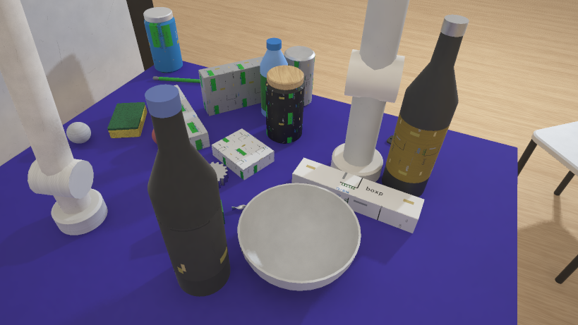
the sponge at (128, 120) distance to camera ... 76.0 cm
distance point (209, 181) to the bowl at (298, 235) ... 23.1 cm
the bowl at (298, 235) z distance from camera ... 58.7 cm
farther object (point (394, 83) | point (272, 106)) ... point (272, 106)
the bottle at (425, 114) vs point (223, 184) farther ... point (223, 184)
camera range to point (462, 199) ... 65.9 cm
